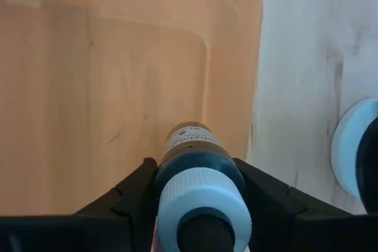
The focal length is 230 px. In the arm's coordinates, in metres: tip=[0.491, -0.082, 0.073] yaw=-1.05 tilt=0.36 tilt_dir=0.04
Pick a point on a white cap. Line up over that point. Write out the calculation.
White cap: at (204, 203)
Where the gripper would land: (194, 166)
Gap right in the image ~ -0.008 m (measured parallel to the ground, though from here the point appears right of the landing spot)
Gap up in the image ~ -0.002 m
Image right, in the arm's axes = (cos(yaw), sin(yaw)) = (cos(-1.05), sin(-1.05)) = (0.498, -0.867)
Image up, in the arm's axes = (-sin(yaw), cos(yaw)) = (0.867, 0.498)
Move = gap right * image right + gap up * image up = -0.008 * (0.498, -0.867) + (-0.002) * (0.867, 0.498) = (-0.006, 0.006) m
Target = tip + move = (0.491, -0.082) + (-0.006, 0.006) = (0.485, -0.076) m
Length of the move = sqrt((-0.006)**2 + 0.006**2) = 0.008 m
Already lined up (within 0.02 m)? 0.008 < 0.02, so yes
